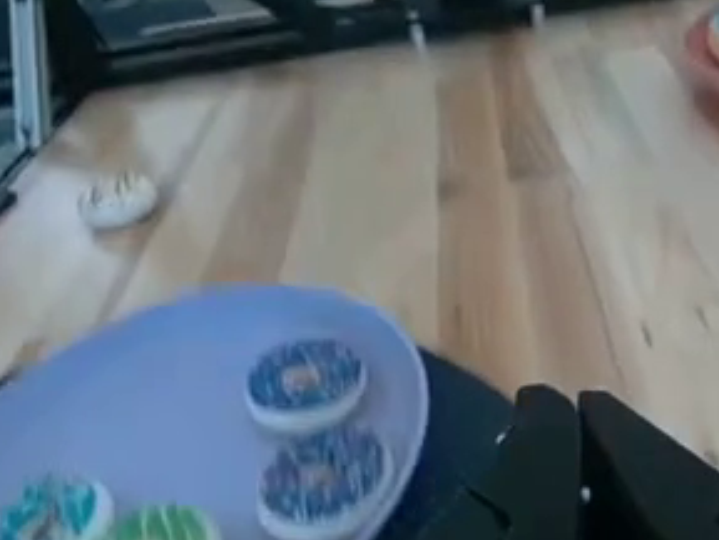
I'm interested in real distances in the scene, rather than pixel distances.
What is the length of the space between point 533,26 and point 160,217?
0.359 metres

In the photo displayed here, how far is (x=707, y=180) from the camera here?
42.8 cm

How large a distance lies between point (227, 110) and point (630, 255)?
391 millimetres

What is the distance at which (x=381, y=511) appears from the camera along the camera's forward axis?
265mm

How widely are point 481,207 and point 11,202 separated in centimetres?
34.1

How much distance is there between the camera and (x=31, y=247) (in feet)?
1.795

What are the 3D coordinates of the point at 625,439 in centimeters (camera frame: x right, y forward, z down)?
(2.9, 8.4, 1.8)

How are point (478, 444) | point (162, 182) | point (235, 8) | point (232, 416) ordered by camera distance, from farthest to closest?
1. point (235, 8)
2. point (162, 182)
3. point (232, 416)
4. point (478, 444)

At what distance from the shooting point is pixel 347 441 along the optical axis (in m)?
0.298

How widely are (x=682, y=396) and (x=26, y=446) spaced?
0.269 meters

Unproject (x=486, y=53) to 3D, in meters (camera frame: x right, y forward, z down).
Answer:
(0.105, 0.656, -0.177)

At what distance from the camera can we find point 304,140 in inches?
23.32

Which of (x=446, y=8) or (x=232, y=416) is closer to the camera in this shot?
(x=232, y=416)

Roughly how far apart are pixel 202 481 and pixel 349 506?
7.5 centimetres

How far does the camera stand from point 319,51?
0.738 metres

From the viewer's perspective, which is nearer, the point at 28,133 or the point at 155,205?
the point at 155,205

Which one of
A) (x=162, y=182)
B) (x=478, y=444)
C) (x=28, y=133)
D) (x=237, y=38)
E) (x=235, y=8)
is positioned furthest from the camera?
(x=235, y=8)

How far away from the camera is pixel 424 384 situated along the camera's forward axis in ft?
1.015

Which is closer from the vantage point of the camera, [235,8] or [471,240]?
[471,240]

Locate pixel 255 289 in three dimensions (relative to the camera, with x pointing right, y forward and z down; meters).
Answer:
(-0.047, 0.394, 0.010)

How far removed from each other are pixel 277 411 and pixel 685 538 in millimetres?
275

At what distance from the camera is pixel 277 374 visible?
346mm

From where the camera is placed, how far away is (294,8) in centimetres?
72.8
